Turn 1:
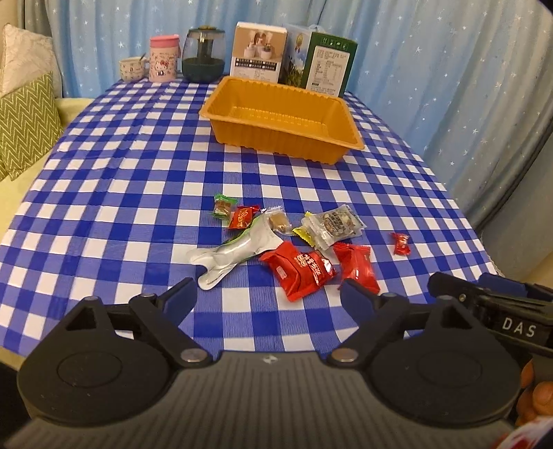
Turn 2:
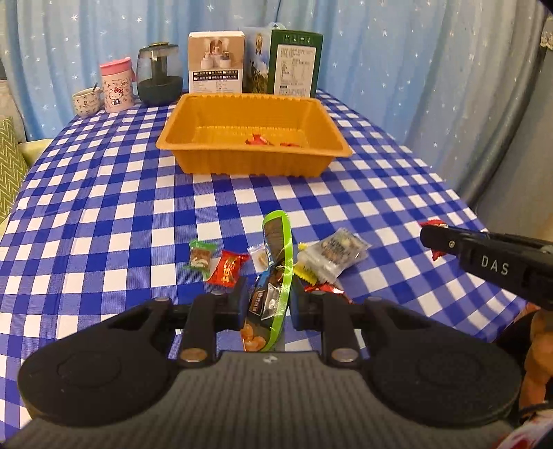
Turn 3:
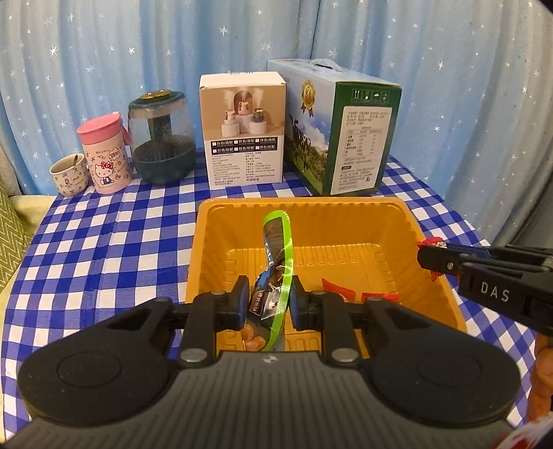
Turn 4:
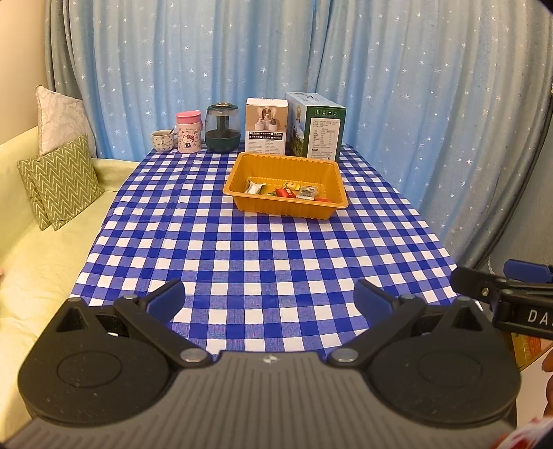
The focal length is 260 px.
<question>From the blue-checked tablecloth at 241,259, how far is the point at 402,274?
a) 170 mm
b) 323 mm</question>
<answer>b</answer>
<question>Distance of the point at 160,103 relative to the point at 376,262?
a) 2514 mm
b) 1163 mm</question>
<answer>b</answer>
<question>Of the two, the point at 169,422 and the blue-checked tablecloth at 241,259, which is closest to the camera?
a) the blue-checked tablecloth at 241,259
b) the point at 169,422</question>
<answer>b</answer>
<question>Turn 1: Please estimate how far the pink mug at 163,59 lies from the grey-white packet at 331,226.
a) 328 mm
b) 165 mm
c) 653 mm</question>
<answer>c</answer>
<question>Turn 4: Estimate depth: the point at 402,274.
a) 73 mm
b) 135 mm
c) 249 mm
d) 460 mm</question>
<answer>d</answer>
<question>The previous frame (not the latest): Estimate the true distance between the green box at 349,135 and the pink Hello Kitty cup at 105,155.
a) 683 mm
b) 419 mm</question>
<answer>b</answer>
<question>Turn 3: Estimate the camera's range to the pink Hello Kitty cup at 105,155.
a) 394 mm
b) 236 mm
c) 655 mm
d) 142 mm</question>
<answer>a</answer>
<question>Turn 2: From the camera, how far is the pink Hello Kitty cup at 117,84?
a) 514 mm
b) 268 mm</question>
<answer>a</answer>
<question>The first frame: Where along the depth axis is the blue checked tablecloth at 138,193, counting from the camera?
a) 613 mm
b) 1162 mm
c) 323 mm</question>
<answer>c</answer>
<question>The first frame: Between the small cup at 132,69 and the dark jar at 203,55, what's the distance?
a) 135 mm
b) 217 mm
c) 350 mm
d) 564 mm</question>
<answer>b</answer>
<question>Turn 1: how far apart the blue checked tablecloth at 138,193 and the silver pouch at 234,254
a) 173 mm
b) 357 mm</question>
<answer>a</answer>
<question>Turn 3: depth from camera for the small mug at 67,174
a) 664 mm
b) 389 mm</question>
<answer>b</answer>
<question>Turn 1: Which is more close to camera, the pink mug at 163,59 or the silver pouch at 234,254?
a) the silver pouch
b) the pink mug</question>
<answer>a</answer>
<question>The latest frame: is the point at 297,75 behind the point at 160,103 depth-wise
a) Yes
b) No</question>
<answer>b</answer>
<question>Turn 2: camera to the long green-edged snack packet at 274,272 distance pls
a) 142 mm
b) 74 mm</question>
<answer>a</answer>
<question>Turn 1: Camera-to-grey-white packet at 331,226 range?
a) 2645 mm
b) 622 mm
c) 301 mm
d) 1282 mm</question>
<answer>c</answer>
